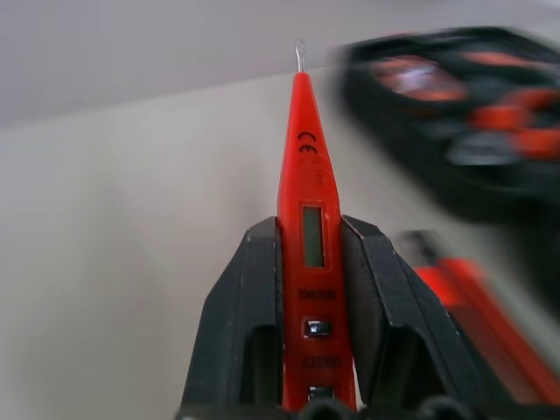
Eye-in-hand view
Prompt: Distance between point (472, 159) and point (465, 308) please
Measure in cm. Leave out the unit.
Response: 8.0

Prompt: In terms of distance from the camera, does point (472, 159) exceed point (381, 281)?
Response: yep

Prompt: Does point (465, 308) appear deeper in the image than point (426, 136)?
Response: nope

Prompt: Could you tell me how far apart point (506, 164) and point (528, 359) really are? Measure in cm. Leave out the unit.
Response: 10.0

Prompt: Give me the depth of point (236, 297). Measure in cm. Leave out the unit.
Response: 6.6

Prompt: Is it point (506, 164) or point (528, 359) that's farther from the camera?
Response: point (506, 164)

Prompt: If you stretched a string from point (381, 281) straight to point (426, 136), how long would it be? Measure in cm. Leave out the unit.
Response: 13.0

